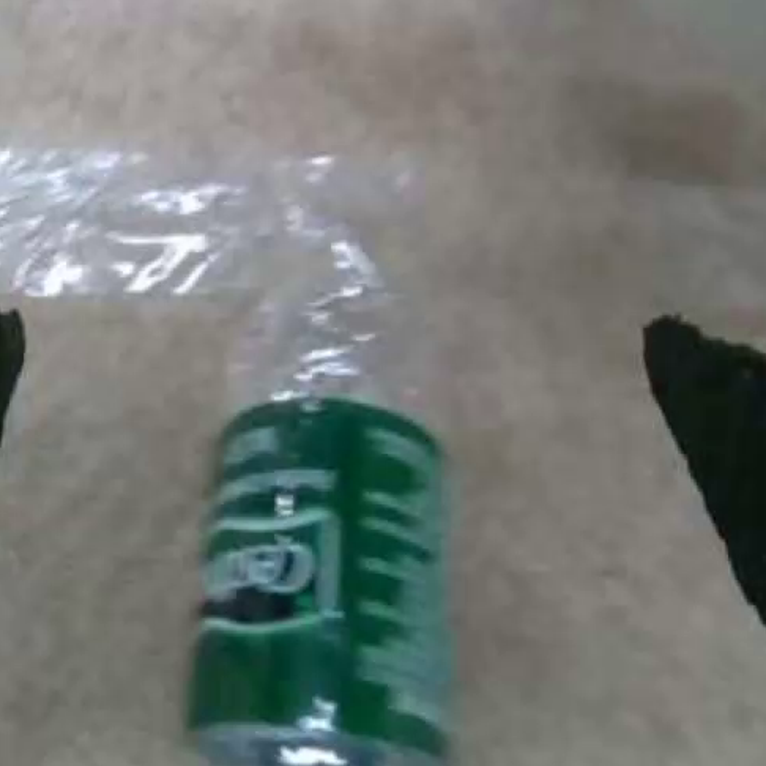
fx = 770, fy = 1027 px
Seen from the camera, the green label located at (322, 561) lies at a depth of 0.16 metres.
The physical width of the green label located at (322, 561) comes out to 0.05 metres.
